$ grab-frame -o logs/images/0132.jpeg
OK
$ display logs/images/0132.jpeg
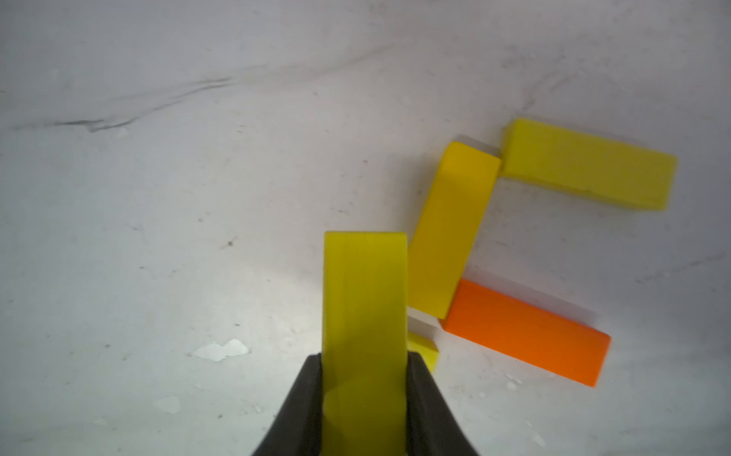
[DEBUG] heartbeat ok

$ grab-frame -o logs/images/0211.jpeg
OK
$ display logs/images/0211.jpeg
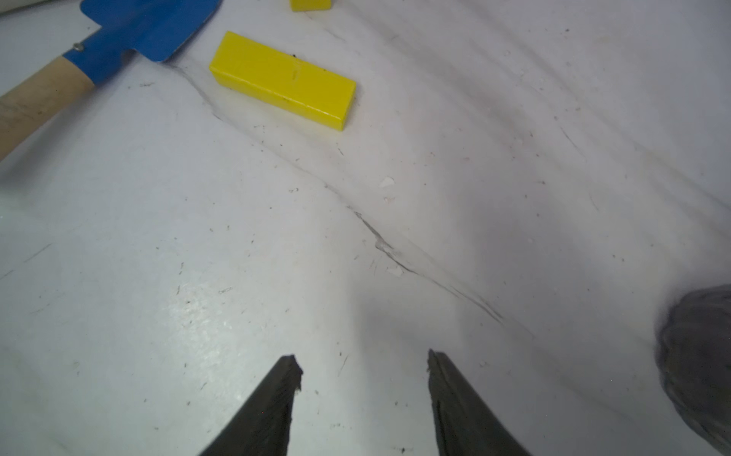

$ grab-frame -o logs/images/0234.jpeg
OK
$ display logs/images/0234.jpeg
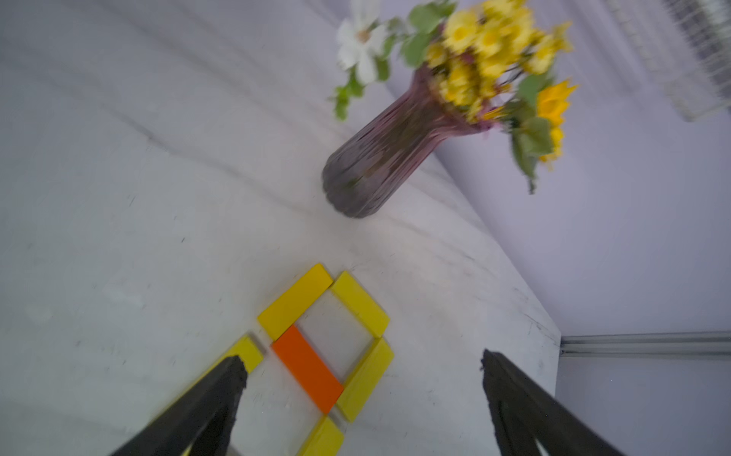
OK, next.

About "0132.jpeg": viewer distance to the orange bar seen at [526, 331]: 5.6 inches
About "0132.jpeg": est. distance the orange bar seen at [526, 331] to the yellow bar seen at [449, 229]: 2.7 inches
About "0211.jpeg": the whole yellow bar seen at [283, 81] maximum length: 3.7 inches
